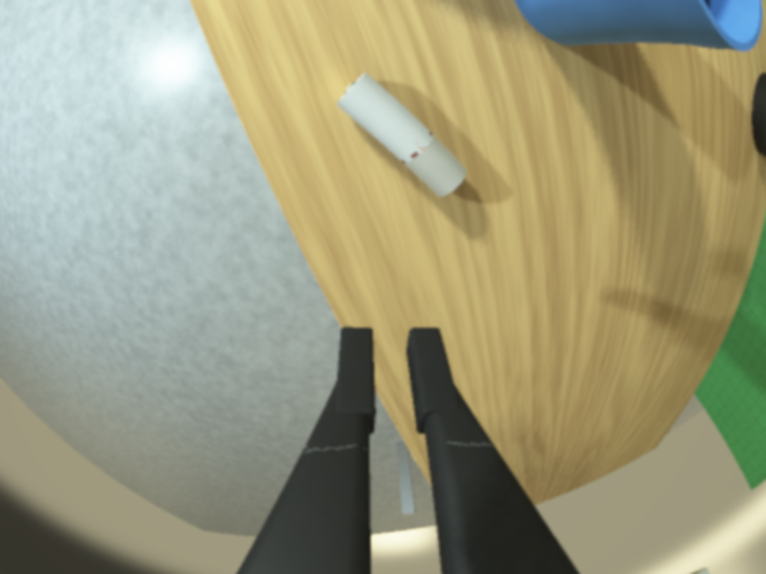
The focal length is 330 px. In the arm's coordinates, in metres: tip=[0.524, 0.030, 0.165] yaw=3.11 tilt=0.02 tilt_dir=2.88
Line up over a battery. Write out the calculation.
Battery: pixel (403, 135)
Spot straight below the gripper: (373, 216)
Gap right in the picture ≈ 0.010 m
Gap up in the picture ≈ 0.049 m
Picture right, in the arm's axes = (cos(yaw), sin(yaw)) = (cos(3.11), sin(3.11)) = (-1.000, 0.032)
Picture up, in the arm's axes = (-sin(yaw), cos(yaw)) = (-0.032, -1.000)
Move = gap right × picture right + gap up × picture up = 0.010 × (-1.000, 0.032) + 0.049 × (-0.032, -1.000) = (-0.012, -0.049) m
Goal = tip + move = (0.524, 0.030) + (-0.012, -0.049) = (0.512, -0.019) m
Length of the move = √((-0.012)² + (-0.049)²) = 0.050 m
Already lined up (within 0.02 m)? 0.050 ≥ 0.02, so no
